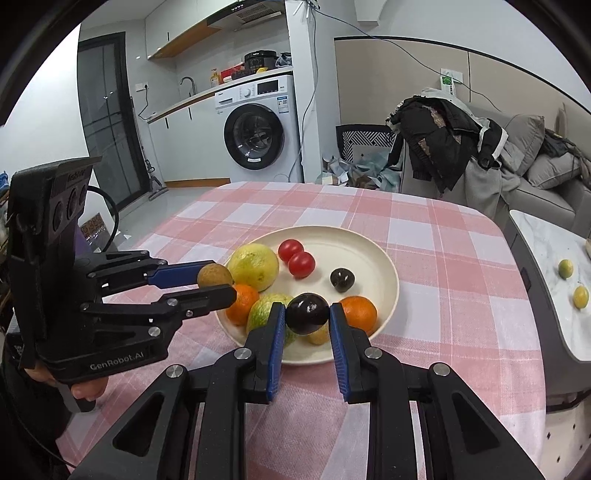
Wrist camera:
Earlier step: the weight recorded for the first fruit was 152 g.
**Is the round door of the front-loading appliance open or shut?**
The round door is shut.

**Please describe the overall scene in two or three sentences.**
A table with a pink and white checked cloth stands in a living space, and two grippers are positioned around the items on it. Behind the table there is a kitchen counter with a sink tap and a built-in appliance. A grey sofa with cushions and a pile of clothing is on the right, beside a pale-topped side table.

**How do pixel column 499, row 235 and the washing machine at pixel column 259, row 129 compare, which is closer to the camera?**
Pixel column 499, row 235.

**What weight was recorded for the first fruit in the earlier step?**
152 g

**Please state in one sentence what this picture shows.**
The picture shows black gripper jaws reaching over a plate of assorted round fruit on a checked tablecloth, with a kitchen area and a sofa in the background.

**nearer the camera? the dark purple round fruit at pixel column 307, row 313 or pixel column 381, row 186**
The closer one is the dark purple round fruit at pixel column 307, row 313.

